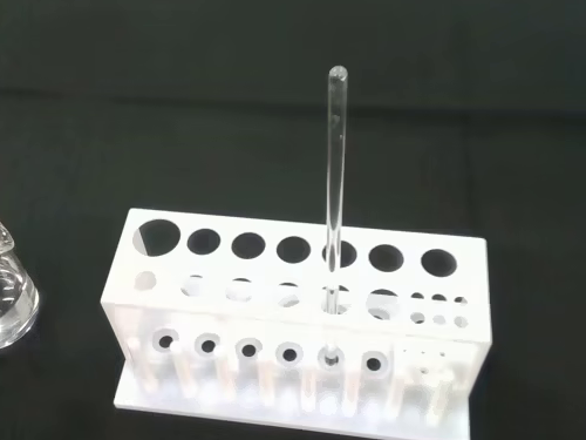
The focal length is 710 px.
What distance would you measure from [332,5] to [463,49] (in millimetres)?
141

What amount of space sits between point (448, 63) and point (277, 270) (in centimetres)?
33.1

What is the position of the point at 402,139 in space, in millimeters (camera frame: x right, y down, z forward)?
(94, -69, 616)

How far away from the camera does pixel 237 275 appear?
43.5 cm

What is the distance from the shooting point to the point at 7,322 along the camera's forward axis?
1.618 feet

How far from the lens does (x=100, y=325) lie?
1.686 ft

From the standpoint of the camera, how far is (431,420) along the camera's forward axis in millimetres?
459

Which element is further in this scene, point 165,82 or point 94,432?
point 165,82

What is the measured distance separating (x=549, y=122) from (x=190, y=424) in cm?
39.0

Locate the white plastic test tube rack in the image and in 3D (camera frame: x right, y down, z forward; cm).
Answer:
(294, 326), at (0.1, 6.3, 42.4)

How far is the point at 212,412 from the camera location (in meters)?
0.470

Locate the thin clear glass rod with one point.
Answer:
(334, 188)

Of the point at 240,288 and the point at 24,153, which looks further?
the point at 24,153

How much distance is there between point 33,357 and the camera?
0.500 m

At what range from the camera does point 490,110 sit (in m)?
0.634

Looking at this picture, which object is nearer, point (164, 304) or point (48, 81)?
point (164, 304)

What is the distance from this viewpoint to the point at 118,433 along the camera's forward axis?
46.7 cm

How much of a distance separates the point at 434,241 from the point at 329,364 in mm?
113

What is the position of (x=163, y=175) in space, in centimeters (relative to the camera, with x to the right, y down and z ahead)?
(-10.9, -3.8, 59.8)
